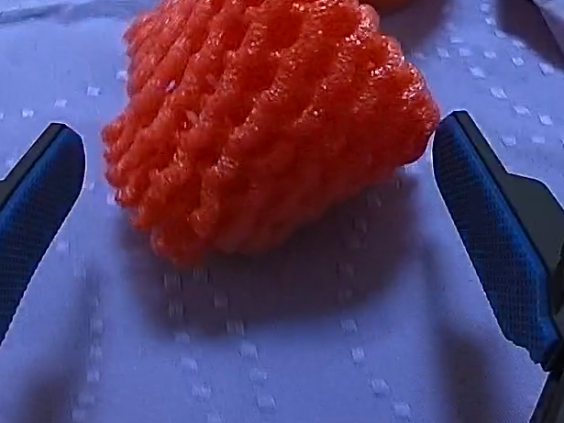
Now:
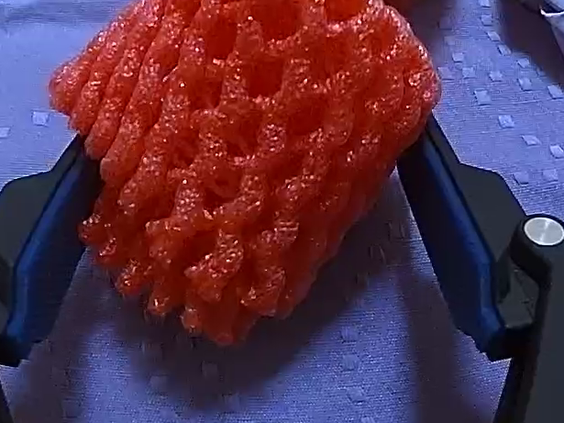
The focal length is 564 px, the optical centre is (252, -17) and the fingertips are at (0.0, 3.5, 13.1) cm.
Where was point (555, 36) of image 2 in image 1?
[544, 17]
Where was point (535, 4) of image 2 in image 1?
out of view
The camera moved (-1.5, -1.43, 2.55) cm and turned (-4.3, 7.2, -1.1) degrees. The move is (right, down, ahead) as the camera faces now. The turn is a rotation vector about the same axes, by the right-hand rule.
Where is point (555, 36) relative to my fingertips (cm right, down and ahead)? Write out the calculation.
In image 1: (544, 17)
Lens distortion: significant, but it mostly cancels in the depth
With the camera's turn undone = (544, 17) rotated by (4.3, -7.2, 1.1) degrees = (458, -21)
Shift in x = 458 - 555 = -97 px
Pixels from centre = 458 - 252 = 206 px
Depth = (focal length · move right - pixels from centre · move ahead) / shift = (564 · (-1.5) - 206 · 2.55) / (-97) = (-846 - 525.3) / (-97) = -1371.3 / (-97) = 14.1 cm
Right of the camera ≈ 8.5 cm
Down from the camera ≈ 1.5 cm
Offset = (right, down, depth) - fingertips = (8.5, 1.5, 14.1) - (0.0, 3.5, 13.1) = (8.5, -2.0, 1.0) cm
Is that point where the fingertips would close? no
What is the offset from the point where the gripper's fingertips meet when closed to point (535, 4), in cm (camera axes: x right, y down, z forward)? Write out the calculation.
In image 1: out of view, so can't triangulate
Depth by eye ≈ 14.1 cm
Right of the camera ≈ 7.8 cm
Down from the camera ≈ 0.6 cm
Offset = (right, down, depth) - fingertips = (7.8, 0.6, 14.1) - (0.0, 3.5, 13.1) = (7.8, -2.9, 1.0) cm
Is that point where the fingertips would close? no
